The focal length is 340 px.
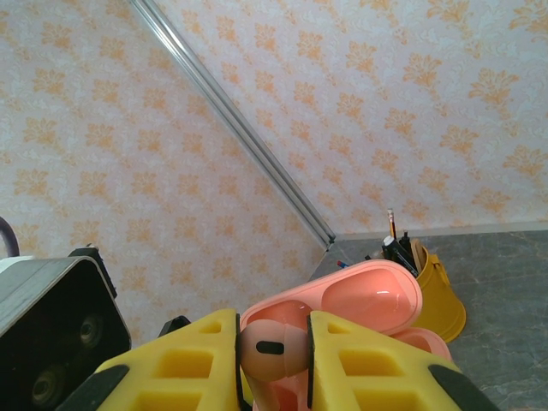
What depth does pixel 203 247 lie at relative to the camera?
28.85 inches

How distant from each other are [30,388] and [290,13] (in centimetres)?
59.2

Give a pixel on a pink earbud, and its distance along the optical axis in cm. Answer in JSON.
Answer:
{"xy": [267, 349], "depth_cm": 7.8}

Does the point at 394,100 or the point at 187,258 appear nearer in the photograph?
the point at 394,100

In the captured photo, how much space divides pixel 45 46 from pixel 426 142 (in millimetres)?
706

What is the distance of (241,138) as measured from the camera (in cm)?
81.1

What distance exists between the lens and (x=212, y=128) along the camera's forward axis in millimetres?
783

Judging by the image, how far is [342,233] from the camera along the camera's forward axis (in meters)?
0.884

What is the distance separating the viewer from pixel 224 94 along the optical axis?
781 mm

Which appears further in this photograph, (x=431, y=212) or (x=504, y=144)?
(x=431, y=212)

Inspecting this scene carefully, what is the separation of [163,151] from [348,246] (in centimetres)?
47.5

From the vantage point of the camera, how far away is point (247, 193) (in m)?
0.813

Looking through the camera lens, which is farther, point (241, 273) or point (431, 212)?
point (241, 273)

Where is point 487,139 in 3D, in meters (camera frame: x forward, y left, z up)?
(0.491, -0.311, 0.093)

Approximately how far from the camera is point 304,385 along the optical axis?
0.089 m

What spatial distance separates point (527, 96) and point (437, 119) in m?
0.119

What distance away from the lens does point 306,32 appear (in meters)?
0.552

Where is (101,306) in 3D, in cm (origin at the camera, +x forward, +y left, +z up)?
(10.2, 5.4, -3.2)
